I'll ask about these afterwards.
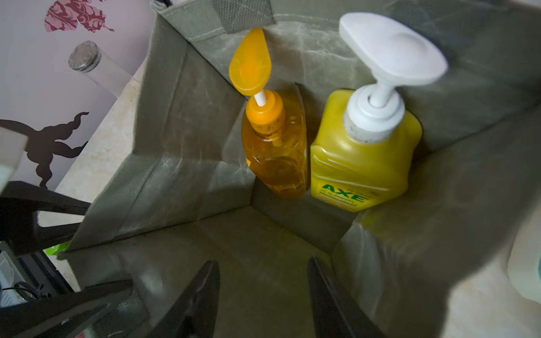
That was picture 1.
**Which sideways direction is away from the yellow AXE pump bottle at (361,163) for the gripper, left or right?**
left

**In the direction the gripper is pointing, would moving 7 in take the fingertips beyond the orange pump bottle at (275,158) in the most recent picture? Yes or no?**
Yes

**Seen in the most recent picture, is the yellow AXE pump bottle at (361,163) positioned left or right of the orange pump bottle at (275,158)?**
right

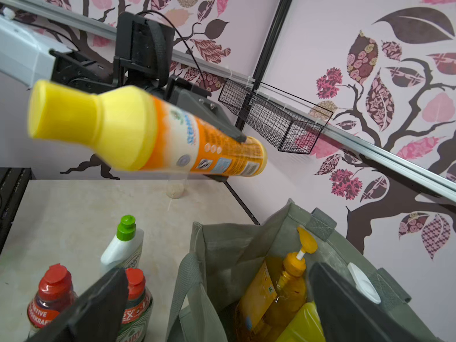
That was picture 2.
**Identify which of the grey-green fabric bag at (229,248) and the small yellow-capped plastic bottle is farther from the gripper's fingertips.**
grey-green fabric bag

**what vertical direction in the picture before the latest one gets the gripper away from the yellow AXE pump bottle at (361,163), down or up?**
down

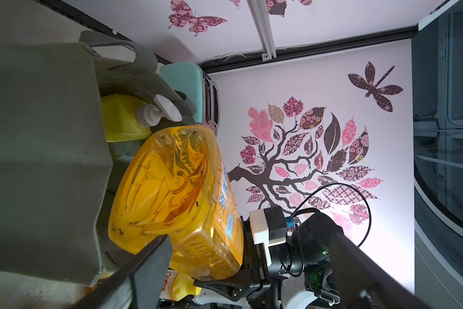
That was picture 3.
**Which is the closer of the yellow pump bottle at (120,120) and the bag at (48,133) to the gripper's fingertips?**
bag

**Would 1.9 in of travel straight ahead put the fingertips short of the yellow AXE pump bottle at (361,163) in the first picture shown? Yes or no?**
Yes

